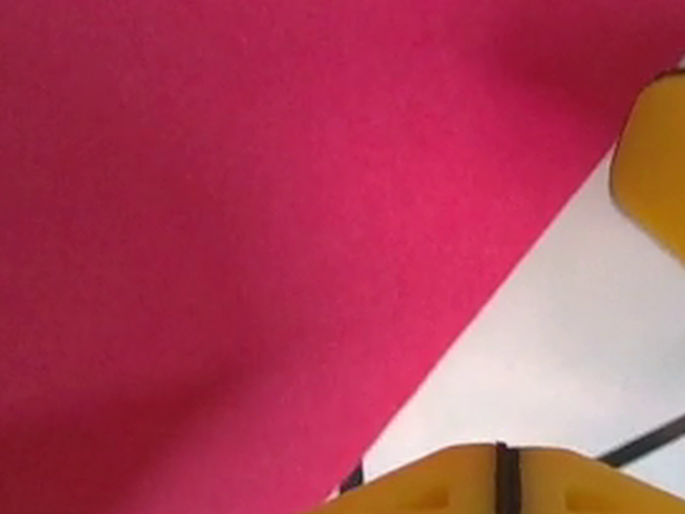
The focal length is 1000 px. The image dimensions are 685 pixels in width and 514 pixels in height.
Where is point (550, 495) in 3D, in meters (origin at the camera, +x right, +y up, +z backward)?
(0.017, -0.019, -0.082)

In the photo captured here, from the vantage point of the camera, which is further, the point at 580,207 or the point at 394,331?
the point at 580,207

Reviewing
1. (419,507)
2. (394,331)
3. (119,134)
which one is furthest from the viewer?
(394,331)

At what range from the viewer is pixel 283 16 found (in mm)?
112

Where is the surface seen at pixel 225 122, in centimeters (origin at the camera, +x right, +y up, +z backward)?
(-1.3, 1.5, -11.1)

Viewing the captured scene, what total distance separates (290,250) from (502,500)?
46mm

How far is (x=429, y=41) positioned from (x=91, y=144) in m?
0.044

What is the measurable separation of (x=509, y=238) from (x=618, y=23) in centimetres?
3.7

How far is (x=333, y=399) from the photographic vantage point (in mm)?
123

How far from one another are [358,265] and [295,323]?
1.1cm

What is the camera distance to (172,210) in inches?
4.27

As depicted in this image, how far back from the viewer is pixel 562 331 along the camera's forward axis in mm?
154

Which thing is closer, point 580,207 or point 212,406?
point 212,406

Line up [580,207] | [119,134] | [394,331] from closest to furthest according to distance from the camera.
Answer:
1. [119,134]
2. [394,331]
3. [580,207]

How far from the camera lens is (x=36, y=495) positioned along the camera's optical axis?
10.5 centimetres

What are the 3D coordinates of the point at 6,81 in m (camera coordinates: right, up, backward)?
(-0.031, 0.017, -0.097)

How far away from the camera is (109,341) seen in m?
0.107

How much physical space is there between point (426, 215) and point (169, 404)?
3.9 cm

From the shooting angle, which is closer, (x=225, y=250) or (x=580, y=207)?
(x=225, y=250)

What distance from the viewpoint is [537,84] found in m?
0.135

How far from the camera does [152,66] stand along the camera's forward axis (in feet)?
0.344

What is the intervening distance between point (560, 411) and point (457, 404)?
0.88 inches

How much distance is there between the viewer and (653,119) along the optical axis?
0.106 meters
